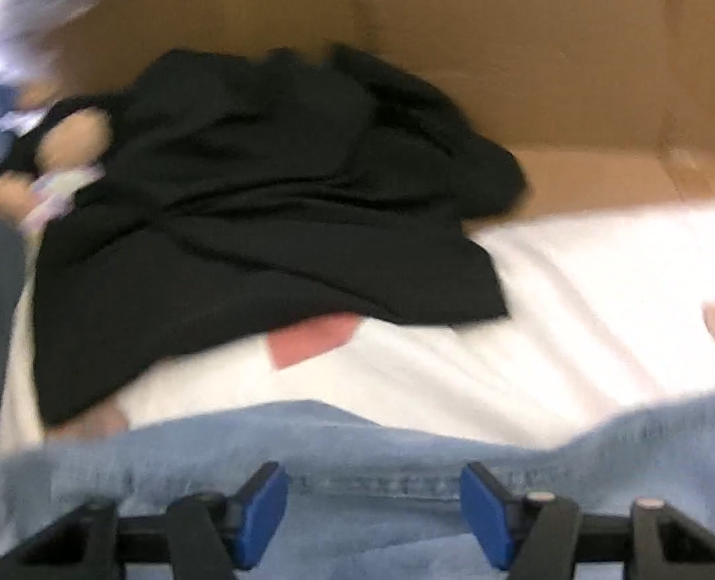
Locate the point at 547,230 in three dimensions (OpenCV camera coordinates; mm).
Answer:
(146, -48, 361)

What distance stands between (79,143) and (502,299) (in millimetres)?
393

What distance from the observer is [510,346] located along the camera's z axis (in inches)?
11.35

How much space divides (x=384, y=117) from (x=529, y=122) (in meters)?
0.173

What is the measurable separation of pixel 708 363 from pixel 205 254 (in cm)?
33.4

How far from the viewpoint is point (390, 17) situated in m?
0.429

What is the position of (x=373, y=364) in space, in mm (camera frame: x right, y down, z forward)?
(9, 41, 266)

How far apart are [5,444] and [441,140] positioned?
16.57 inches

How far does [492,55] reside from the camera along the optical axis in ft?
1.452

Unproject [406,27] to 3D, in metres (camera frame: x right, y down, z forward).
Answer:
(0.045, -0.260, 0.435)

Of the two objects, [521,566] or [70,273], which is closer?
[521,566]

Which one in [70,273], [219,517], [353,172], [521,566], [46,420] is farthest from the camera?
[353,172]

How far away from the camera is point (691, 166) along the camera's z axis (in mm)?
441

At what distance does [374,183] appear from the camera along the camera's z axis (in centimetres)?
36.6

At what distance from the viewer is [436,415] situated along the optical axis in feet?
0.827

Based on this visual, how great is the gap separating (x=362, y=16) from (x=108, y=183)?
0.920 feet

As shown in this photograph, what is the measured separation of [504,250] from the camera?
1.140ft

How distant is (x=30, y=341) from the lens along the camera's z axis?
0.276 metres

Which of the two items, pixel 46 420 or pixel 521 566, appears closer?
pixel 521 566

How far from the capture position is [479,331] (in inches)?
11.65

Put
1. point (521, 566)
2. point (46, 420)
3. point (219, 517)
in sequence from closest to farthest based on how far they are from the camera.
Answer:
point (521, 566) < point (219, 517) < point (46, 420)

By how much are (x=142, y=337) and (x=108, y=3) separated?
1.162 ft

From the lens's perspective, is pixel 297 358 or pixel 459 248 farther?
pixel 459 248
